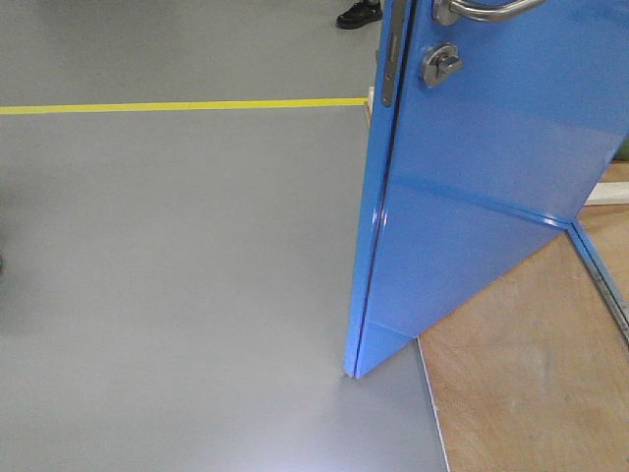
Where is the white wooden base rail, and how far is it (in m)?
(603, 193), 1.694 m
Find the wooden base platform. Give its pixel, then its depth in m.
(531, 375), 1.320 m
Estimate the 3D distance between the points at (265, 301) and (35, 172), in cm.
109.6
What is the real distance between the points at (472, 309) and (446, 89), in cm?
94.5
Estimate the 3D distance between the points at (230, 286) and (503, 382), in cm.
84.5
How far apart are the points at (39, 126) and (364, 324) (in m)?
1.730
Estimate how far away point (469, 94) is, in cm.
72.8
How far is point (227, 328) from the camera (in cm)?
144.2
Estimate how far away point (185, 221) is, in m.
1.718
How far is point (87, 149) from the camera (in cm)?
200.8
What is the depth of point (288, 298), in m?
1.506
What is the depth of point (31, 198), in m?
1.795
